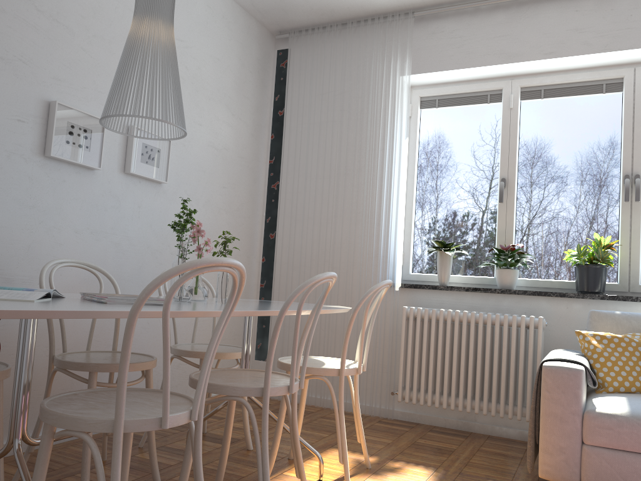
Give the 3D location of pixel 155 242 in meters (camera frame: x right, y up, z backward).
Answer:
(-1.01, 0.05, -3.39)

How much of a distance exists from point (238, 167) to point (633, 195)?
2.69 m

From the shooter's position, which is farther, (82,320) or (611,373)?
(82,320)

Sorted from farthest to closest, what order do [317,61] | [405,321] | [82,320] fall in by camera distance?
[317,61] → [405,321] → [82,320]

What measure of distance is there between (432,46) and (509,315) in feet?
6.46

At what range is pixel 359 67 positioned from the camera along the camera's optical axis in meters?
4.11

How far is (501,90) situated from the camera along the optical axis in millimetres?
3966

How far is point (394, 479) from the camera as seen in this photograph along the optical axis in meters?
2.58

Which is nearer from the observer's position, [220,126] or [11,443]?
[11,443]

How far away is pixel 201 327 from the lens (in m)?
3.81

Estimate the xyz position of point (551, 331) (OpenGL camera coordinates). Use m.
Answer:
(1.44, -0.51, -3.46)

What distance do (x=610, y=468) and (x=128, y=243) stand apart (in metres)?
2.64

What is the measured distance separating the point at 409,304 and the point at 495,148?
4.18 feet

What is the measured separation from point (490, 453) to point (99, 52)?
3072 mm

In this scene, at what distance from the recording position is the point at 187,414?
4.76 feet

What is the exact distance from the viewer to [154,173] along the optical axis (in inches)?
130

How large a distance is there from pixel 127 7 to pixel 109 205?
113 centimetres

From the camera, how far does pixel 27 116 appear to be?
2605 millimetres

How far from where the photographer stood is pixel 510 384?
3326 mm

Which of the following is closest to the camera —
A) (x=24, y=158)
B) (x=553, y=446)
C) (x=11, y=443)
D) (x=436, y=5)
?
(x=11, y=443)

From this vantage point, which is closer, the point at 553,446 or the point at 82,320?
the point at 553,446

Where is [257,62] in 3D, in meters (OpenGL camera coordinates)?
(-0.49, 1.47, -4.35)

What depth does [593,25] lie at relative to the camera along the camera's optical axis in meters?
3.52
